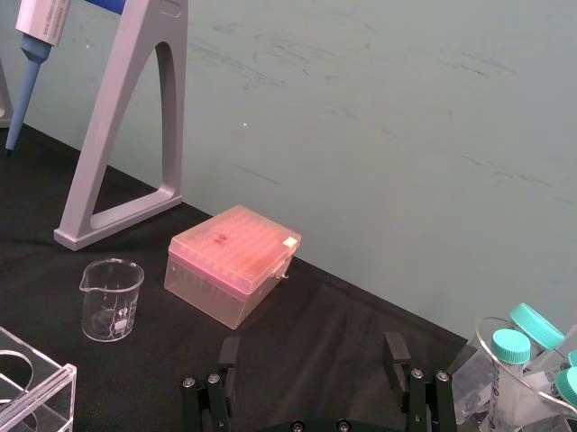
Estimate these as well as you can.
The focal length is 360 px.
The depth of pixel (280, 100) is 66.6 cm.
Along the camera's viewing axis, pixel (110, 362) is 24.3 cm out.
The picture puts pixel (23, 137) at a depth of 48.7 cm.
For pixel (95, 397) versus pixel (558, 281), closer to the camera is pixel (95, 397).
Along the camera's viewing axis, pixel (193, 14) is 66.3 cm out.
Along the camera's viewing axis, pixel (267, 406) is 25.3 cm out.
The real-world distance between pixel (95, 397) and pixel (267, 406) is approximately 11.3 cm.
